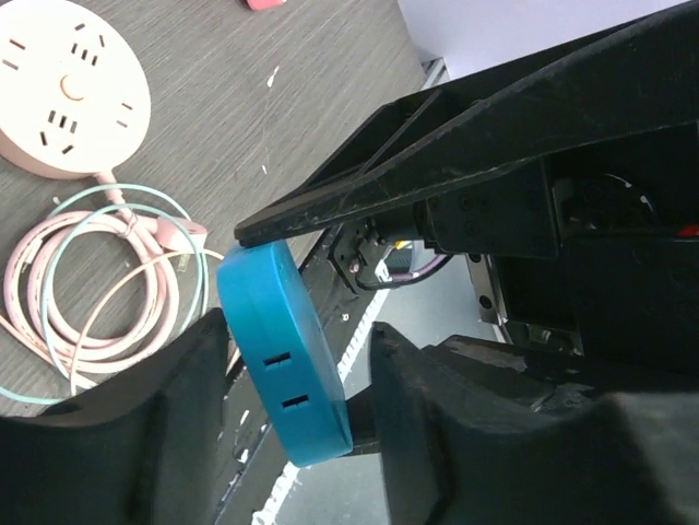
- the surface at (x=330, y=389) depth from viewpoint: 13 centimeters
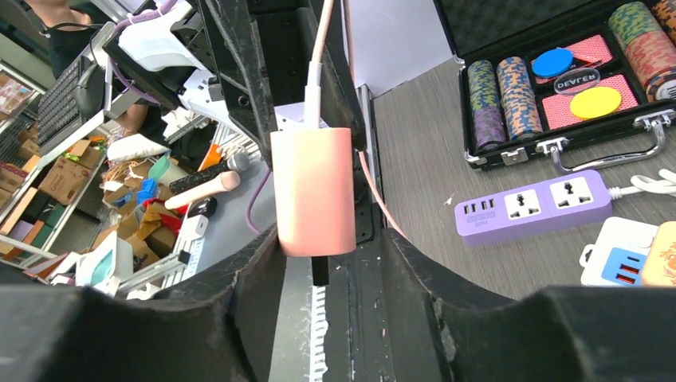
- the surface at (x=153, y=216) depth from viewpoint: 269 centimeters
